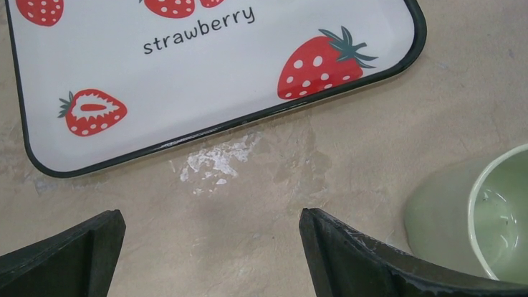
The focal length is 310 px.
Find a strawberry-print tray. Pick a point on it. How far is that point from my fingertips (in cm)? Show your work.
Where the fingertips would meet: at (212, 216), depth ≈ 14.8 cm
Strawberry-print tray: at (153, 67), depth ≈ 28.4 cm
Ahead = object depth − fingertip depth = 28.4 − 14.8 = 13.6 cm
Right of the fingertips ≈ -6.2 cm
Down from the fingertips ≈ -11.4 cm
Straight-line distance = √(ahead² + right² + down²) = √(13.6² + (-6.2)² + (-11.4)²) = 18.8 cm
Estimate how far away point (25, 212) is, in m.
0.280
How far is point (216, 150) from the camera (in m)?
0.265
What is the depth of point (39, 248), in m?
0.093
